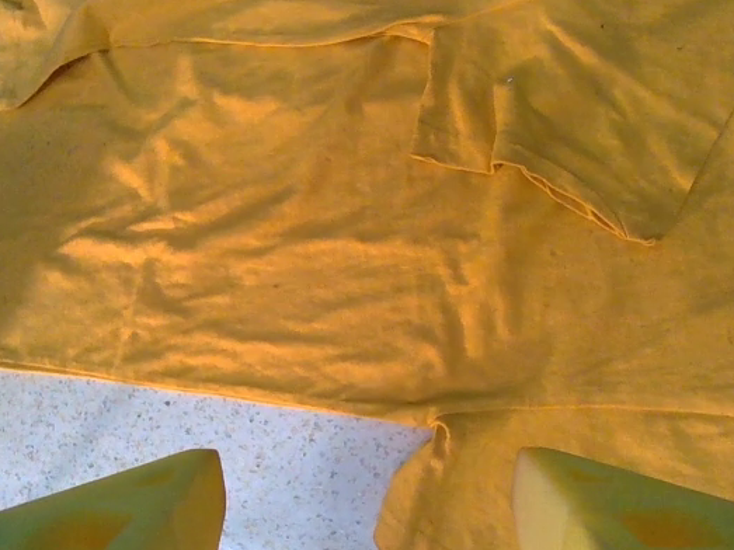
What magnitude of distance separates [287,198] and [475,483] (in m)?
0.203

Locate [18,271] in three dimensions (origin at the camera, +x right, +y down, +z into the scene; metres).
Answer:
(-0.268, -0.003, 0.415)

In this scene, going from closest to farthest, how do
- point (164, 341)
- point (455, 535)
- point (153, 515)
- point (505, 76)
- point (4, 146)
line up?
point (153, 515) < point (455, 535) < point (505, 76) < point (164, 341) < point (4, 146)

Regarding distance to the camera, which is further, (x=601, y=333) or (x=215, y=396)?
(x=215, y=396)

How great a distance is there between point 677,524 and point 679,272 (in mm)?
242

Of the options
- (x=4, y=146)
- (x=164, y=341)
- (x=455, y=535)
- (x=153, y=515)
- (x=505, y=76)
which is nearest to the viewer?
(x=153, y=515)

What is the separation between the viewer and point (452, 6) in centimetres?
34.4

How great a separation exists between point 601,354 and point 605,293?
0.032 metres

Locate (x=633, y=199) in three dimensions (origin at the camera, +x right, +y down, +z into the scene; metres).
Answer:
(0.142, -0.040, 0.292)

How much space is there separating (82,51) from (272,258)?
250 millimetres

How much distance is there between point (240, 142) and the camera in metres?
0.377

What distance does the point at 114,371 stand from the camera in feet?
1.213

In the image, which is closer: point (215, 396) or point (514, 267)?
point (514, 267)

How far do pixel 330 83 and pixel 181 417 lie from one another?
23.8 centimetres

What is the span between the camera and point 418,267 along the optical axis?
0.320 metres

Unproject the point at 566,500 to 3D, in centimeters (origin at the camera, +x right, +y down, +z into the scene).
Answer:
(2.6, 2.9, 7.1)

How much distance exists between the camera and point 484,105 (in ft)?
1.070

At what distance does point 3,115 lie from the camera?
1.509ft

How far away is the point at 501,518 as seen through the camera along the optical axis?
0.279 m

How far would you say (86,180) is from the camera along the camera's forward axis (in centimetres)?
41.4

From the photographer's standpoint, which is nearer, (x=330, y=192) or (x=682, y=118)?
(x=682, y=118)

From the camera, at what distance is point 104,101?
425 millimetres

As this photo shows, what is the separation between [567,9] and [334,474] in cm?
30.3
